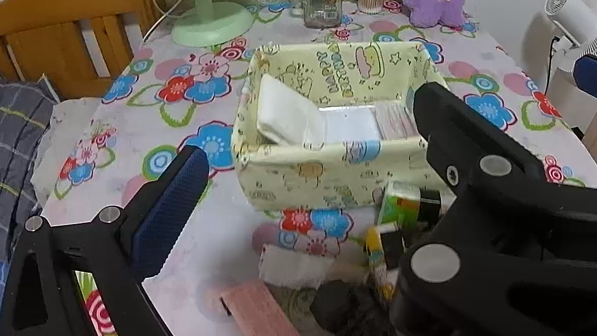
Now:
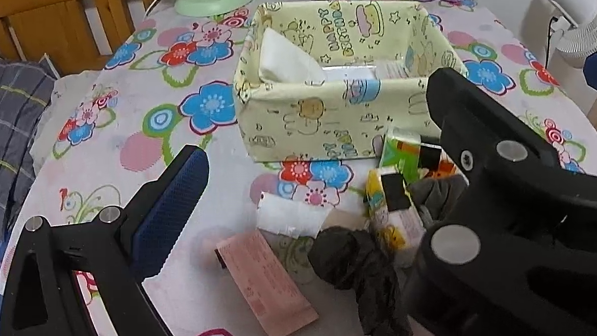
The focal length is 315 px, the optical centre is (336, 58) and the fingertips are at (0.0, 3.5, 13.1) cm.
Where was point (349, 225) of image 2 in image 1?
[349, 280]
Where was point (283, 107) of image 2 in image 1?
[283, 168]
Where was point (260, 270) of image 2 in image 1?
[265, 319]
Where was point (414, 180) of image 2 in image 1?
[412, 234]
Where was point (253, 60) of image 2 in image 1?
[251, 113]
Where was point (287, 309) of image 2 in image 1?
out of view
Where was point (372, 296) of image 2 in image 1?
out of view
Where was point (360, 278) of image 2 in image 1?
[360, 331]
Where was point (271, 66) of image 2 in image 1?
[269, 118]
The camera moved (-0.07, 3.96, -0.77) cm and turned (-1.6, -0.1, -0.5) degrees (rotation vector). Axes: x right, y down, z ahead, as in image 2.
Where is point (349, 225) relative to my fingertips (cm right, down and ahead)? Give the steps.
Match in image 1: (349, 280)
Lens distortion: too large to triangulate
Depth ≈ 21.7 cm
Right of the camera ≈ 1.0 cm
Down from the camera ≈ 12.8 cm
Offset = (right, down, depth) - fingertips = (1.0, 12.8, 21.7) - (0.0, 3.5, 13.1) = (1.0, 9.3, 8.6) cm
Is that point where the fingertips would close? no
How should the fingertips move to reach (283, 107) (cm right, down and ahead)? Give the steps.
Match in image 1: (283, 168)
Lens distortion: too large to triangulate
Depth ≈ 23.8 cm
Right of the camera = (x - centre x) · depth / focal length = (283 - 336) · 23.8 / 315 = -4.0 cm
Down from the camera = (y - centre y) · depth / focal length = (107 - 58) · 23.8 / 315 = 3.7 cm
Offset = (right, down, depth) - fingertips = (-4.0, 3.7, 23.8) - (0.0, 3.5, 13.1) = (-4.0, 0.2, 10.7) cm
Is that point where the fingertips would close? no
